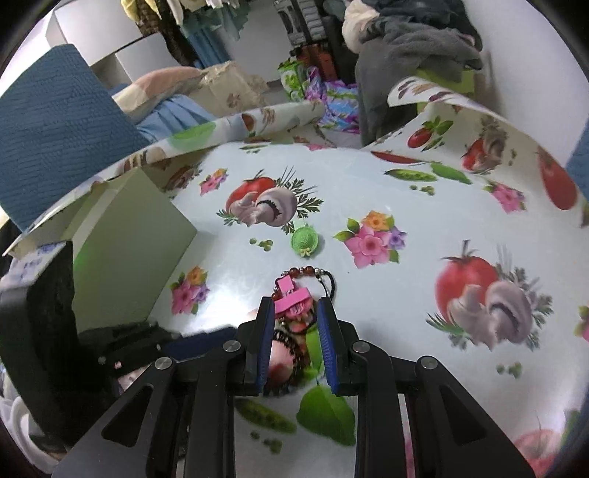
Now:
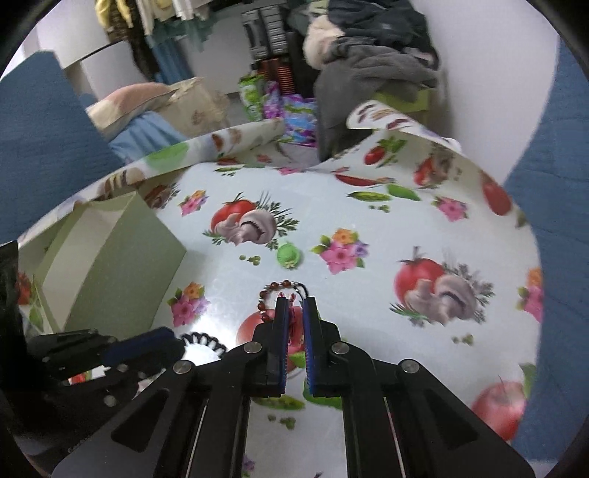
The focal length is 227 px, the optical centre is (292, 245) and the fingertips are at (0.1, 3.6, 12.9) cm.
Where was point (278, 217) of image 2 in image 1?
[300, 196]
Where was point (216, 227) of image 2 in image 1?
[231, 206]
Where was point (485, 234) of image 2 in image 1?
[544, 232]
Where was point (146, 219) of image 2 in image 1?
[149, 195]
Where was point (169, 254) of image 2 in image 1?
[176, 235]
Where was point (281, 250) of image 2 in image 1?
[296, 235]
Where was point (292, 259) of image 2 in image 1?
[308, 246]
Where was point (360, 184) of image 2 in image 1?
[400, 161]
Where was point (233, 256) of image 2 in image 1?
[243, 239]
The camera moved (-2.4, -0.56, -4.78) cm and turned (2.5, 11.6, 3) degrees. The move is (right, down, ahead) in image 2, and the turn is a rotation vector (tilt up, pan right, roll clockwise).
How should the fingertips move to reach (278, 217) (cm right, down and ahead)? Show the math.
Match in image 1: (300, 196)
Lens distortion: small
With the camera's turn undone = (300, 196) rotated by (-2.5, -11.6, -3) degrees = (251, 207)
Parallax in x = 251 - 278 = -27 px
Pixels from centre = 251 - 292 = -41 px
Depth = (focal length * move right - pixels from centre * move ahead) / parallax = (227 * (-2.4) - (-41) * (-4.78)) / (-27) = (-544.8 - 195.98) / (-27) = -740.78 / (-27) = 27.4 cm
Right of the camera = (x - centre x) * depth / focal length = (278 - 292) * 27.4 / 227 = -1.7 cm
Down from the camera = (y - centre y) * depth / focal length = (217 - 245) * 27.4 / 227 = -3.4 cm
From the fingertips = (right, down, depth) - fingertips = (-1.7, -3.4, 27.4) - (0.1, 3.6, 12.9) = (-1.8, -7.0, 14.5) cm
Between the fingers? no
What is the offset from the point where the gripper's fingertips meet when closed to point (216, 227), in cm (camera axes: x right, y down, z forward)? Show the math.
Match in image 1: (231, 206)
Lens distortion: small
With the camera's turn undone = (231, 206) rotated by (-2.5, -11.6, -3) degrees = (177, 218)
Parallax in x = 177 - 216 = -39 px
Pixels from centre = 177 - 292 = -115 px
Depth = (focal length * move right - pixels from centre * move ahead) / parallax = (227 * (-2.4) - (-115) * (-4.78)) / (-39) = (-544.8 - 549.7) / (-39) = -1094.5 / (-39) = 28.1 cm
Right of the camera ≈ -9.9 cm
Down from the camera ≈ -2.4 cm
From the fingertips = (right, down, depth) - fingertips = (-9.9, -2.4, 28.1) - (0.1, 3.6, 12.9) = (-10.0, -6.0, 15.2) cm
Between the fingers? no
